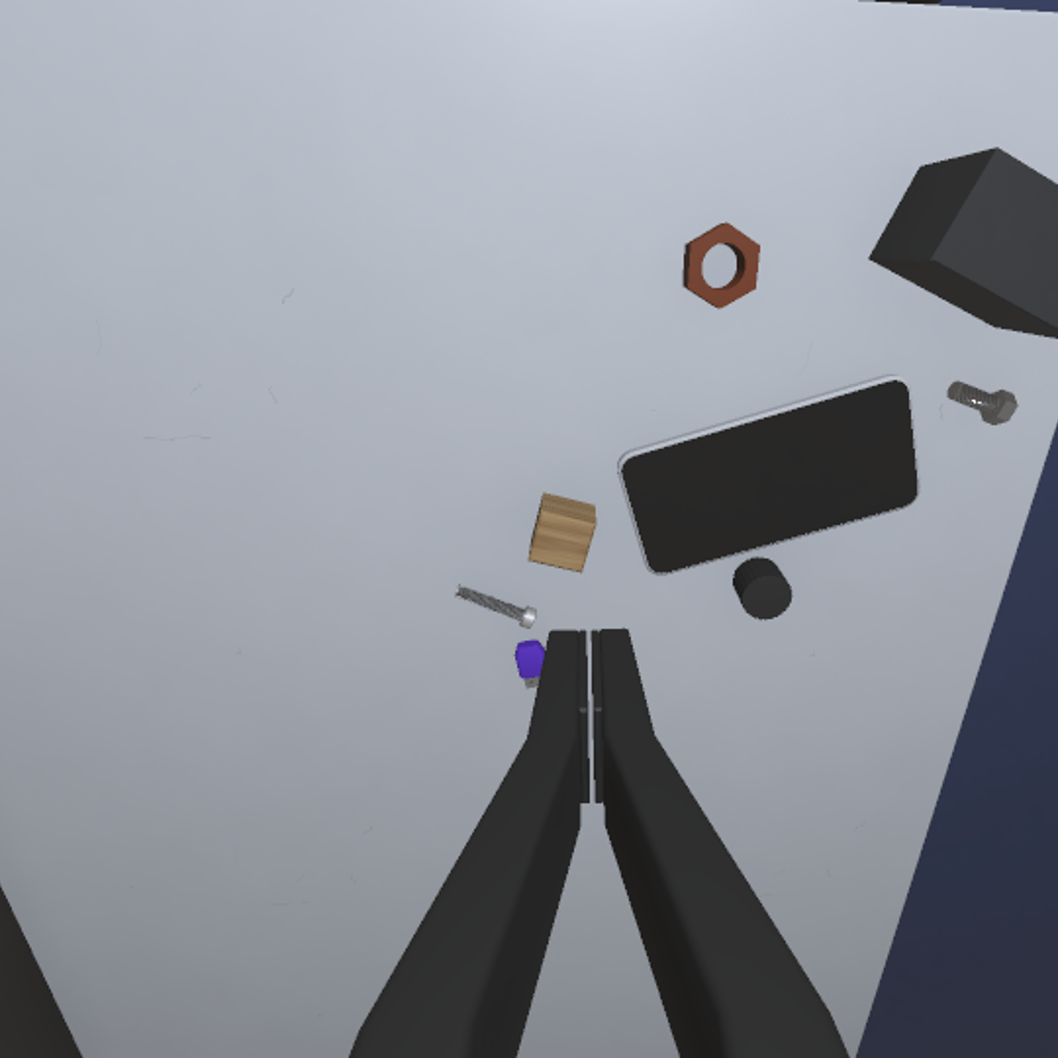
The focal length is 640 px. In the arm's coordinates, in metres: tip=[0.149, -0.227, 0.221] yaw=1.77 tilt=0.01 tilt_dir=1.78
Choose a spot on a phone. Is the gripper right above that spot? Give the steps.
Phone: pixel (772, 475)
Going straight down, the gripper lands at: (579, 409)
Gap right in the picture ≈ 0.103 m
Gap up in the picture ≈ -0.035 m
Picture right, in the arm's axes = (cos(yaw), sin(yaw)) = (cos(1.77), sin(1.77)) = (-0.198, 0.980)
Picture up, in the arm's axes = (-sin(yaw), cos(yaw)) = (-0.980, -0.198)
Move = gap right · picture right + gap up · picture up = 0.103 · (-0.198, 0.980) + (-0.035) · (-0.980, -0.198) = (0.014, 0.108) m
New position = tip + move = (0.149, -0.227) + (0.014, 0.108) = (0.163, -0.119) m
Length of the move = √(0.014² + 0.108²) = 0.109 m
Lined up (within 0.02 m)? 0.109 ≥ 0.02, so no
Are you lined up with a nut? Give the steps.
Nut: pixel (743, 265)
Going straight down, the gripper lands at: (579, 409)
Gap right in the picture ≈ 0.078 m
Gap up in the picture ≈ 0.070 m
Picture right, in the arm's axes = (cos(yaw), sin(yaw)) = (cos(1.77), sin(1.77)) = (-0.198, 0.980)
Picture up, in the arm's axes = (-sin(yaw), cos(yaw)) = (-0.980, -0.198)
Move = gap right · picture right + gap up · picture up = 0.078 · (-0.198, 0.980) + 0.070 · (-0.980, -0.198) = (-0.084, 0.063) m
New position = tip + move = (0.149, -0.227) + (-0.084, 0.063) = (0.065, -0.164) m
Length of the move = √((-0.084)² + 0.063²) = 0.105 m
Lined up (within 0.02 m)? 0.105 ≥ 0.02, so no
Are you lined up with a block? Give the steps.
Block: pixel (563, 533)
Going straight down, the gripper lands at: (579, 409)
Gap right in the picture ≈ -0.010 m
Gap up in the picture ≈ -0.057 m
Picture right, in the arm's axes = (cos(yaw), sin(yaw)) = (cos(1.77), sin(1.77)) = (-0.198, 0.980)
Picture up, in the arm's axes = (-sin(yaw), cos(yaw)) = (-0.980, -0.198)
Move = gap right · picture right + gap up · picture up = -0.010 · (-0.198, 0.980) + (-0.057) · (-0.980, -0.198) = (0.058, 0.001) m
New position = tip + move = (0.149, -0.227) + (0.058, 0.001) = (0.207, -0.226) m
Length of the move = √(0.058² + 0.001²) = 0.058 m
Lined up (within 0.02 m)? 0.058 ≥ 0.02, so no
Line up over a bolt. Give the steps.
Bolt: pixel (500, 606)
Going straight down, the gripper lands at: (579, 409)
Gap right in the picture ≈ -0.048 m
Gap up in the picture ≈ -0.112 m
Picture right, in the arm's axes = (cos(yaw), sin(yaw)) = (cos(1.77), sin(1.77)) = (-0.198, 0.980)
Picture up, in the arm's axes = (-sin(yaw), cos(yaw)) = (-0.980, -0.198)
Move = gap right · picture right + gap up · picture up = -0.048 · (-0.198, 0.980) + (-0.112) · (-0.980, -0.198) = (0.119, -0.025) m
New position = tip + move = (0.149, -0.227) + (0.119, -0.025) = (0.268, -0.252) m
Length of the move = √(0.119² + (-0.025)²) = 0.122 m
Lined up before moving (within 0.02 m)? 0.122 ≥ 0.02, so no
